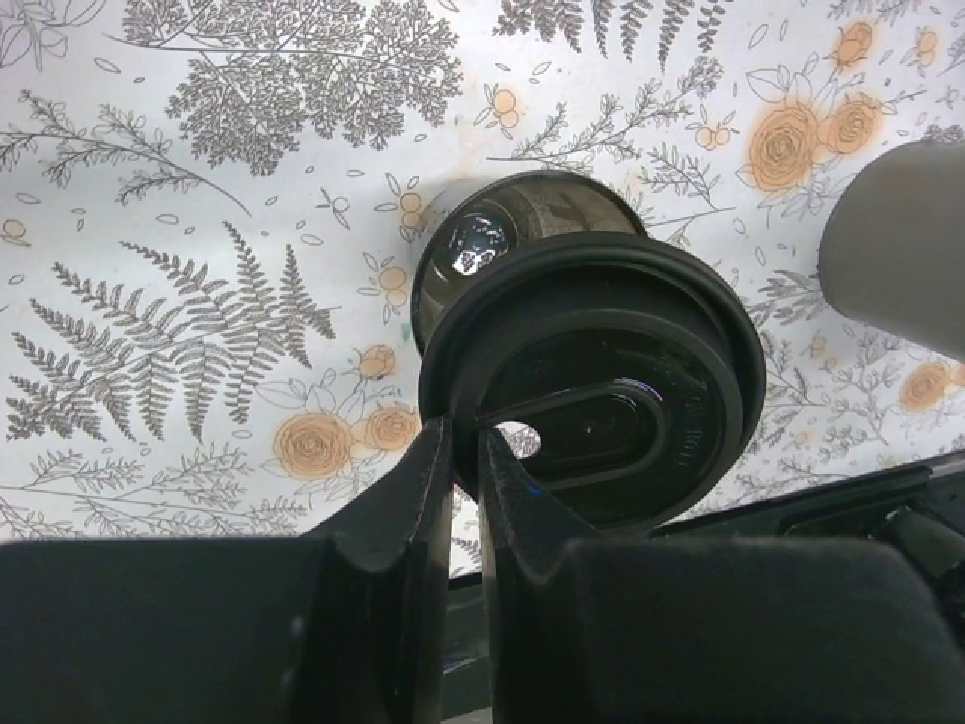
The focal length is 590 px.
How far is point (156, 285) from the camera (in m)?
0.261
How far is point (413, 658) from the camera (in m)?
0.071
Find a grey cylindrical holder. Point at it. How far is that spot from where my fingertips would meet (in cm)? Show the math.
Where the fingertips would meet: at (465, 439), depth ≈ 14.9 cm
Grey cylindrical holder: at (893, 242), depth ≈ 29.6 cm
Forward = object depth − fingertip depth = 29.6 − 14.9 = 14.7 cm
Right of the fingertips ≈ 21.5 cm
Down from the fingertips ≈ -8.1 cm
Distance = √(forward² + right² + down²) = √(14.7² + 21.5² + (-8.1)²) = 27.3 cm
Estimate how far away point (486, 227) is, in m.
0.184
